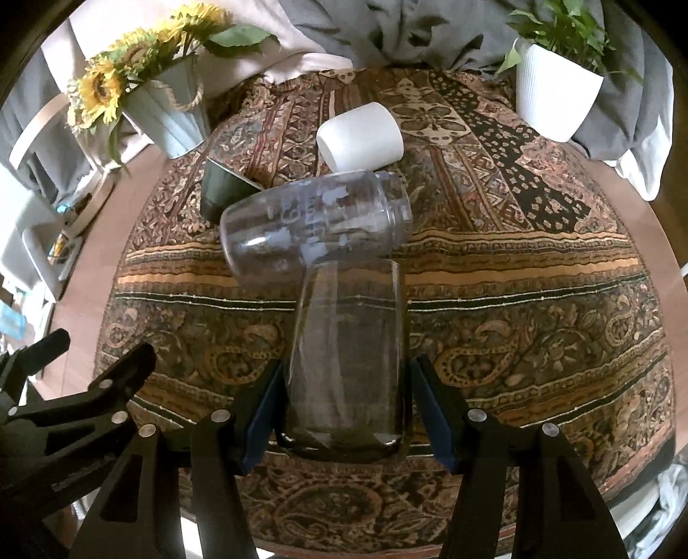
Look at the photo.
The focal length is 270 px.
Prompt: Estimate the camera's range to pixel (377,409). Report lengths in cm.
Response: 8.9

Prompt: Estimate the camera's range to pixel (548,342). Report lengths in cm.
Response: 15.7

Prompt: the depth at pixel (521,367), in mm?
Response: 154

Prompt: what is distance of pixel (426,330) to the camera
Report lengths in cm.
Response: 17.6

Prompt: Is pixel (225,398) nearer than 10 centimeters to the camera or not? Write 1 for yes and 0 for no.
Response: 0

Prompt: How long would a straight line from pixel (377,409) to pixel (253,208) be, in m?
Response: 0.138

